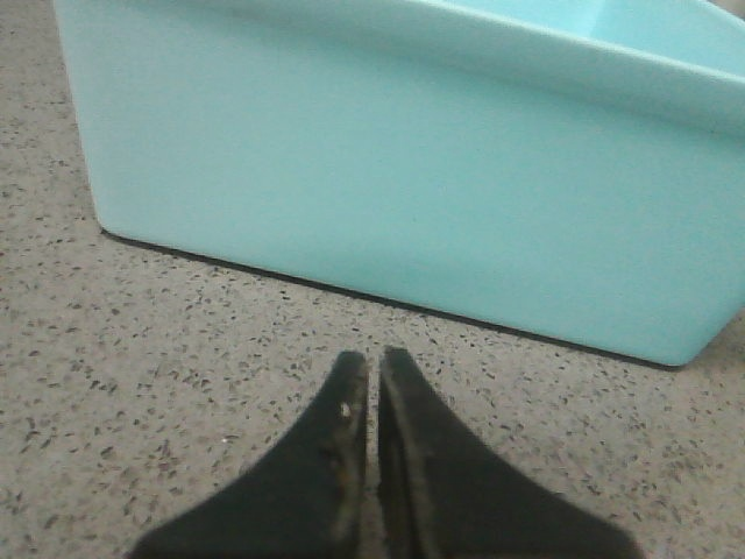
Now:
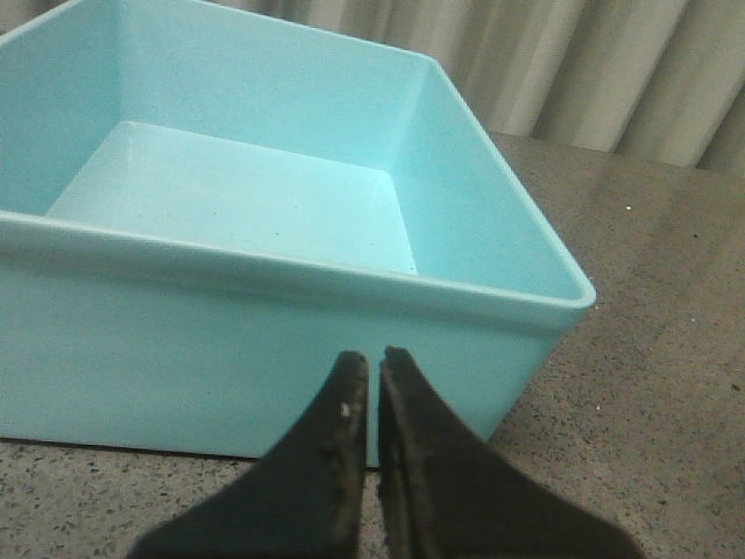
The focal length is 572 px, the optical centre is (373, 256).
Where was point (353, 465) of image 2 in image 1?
on the gripper
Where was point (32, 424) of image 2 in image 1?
[232, 238]
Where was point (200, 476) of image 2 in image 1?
[391, 321]
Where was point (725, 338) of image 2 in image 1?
out of view
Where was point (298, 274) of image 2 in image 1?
[553, 49]
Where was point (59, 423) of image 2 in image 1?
[259, 240]
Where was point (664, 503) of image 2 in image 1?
out of view
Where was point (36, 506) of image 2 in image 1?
[233, 317]
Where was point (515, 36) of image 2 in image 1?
out of view
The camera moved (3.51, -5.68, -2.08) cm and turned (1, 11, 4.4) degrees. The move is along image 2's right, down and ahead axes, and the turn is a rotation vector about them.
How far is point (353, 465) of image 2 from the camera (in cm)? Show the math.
In image 1: it moves with the camera, so can't triangulate
Estimated depth: about 7.2 cm
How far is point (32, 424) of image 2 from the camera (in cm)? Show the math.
In image 1: (232, 238)
Lens distortion: small
Without the rotation = (232, 238) rotated by (-1, -11, -4.4) degrees = (108, 263)
Shift in y = 263 - 424 = -161 px
Pixels from centre = 263 - 256 = 7 px
Depth = (focal length * move down - pixels from centre * move ahead) / shift = (572 * (-5.68) - 7 * (-2.08)) / (-161) = (-3248.96 - (-14.56)) / (-161) = -3234.4 / (-161) = 20.1 cm
